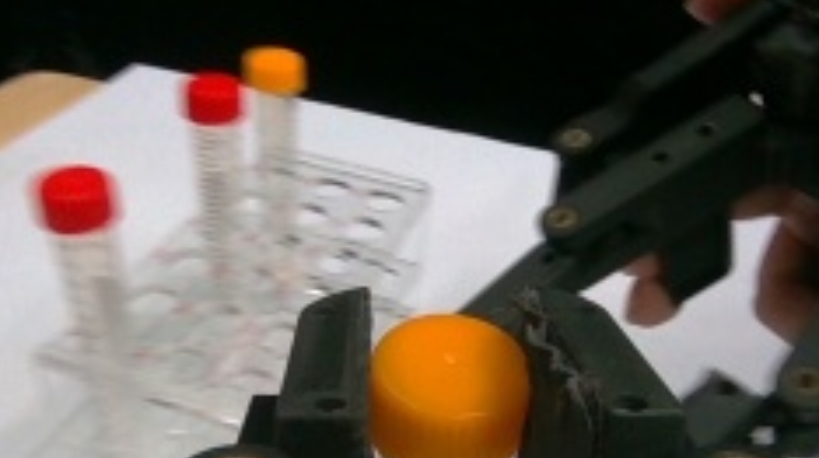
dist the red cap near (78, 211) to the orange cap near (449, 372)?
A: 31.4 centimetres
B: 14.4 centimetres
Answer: B
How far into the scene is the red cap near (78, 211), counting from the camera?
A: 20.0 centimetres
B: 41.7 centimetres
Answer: A
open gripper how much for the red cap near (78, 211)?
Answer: 1.8 centimetres
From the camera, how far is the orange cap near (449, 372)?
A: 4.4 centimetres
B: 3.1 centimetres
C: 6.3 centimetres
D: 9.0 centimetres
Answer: D
